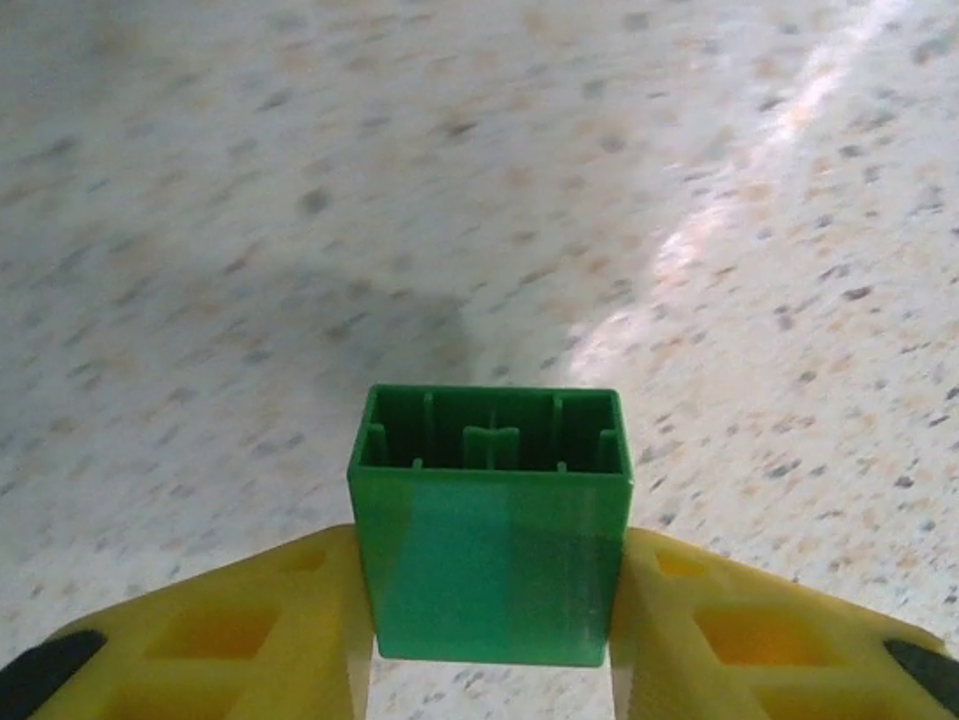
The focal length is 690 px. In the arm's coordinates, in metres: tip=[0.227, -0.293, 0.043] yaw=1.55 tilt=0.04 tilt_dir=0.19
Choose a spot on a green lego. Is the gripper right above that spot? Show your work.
Green lego: at (491, 528)
Spot straight below the gripper: (489, 565)
Error right in the image ≈ 0.000 m
Error up in the image ≈ 0.013 m
Image right, in the arm's axes = (cos(yaw), sin(yaw)) = (cos(1.55), sin(1.55)) = (0.021, 1.000)
Image up, in the arm's axes = (-sin(yaw), cos(yaw)) = (-1.000, 0.021)
Move = error right × image right + error up × image up = 0.000 × (0.021, 1.000) + 0.013 × (-1.000, 0.021) = (-0.013, 0.000) m
Target = tip + move = (0.227, -0.293) + (-0.013, 0.000) = (0.214, -0.293) m
Length of the move = √((-0.013)² + 0.000²) = 0.013 m
Lined up (within 0.02 m)? 0.013 < 0.02, so yes
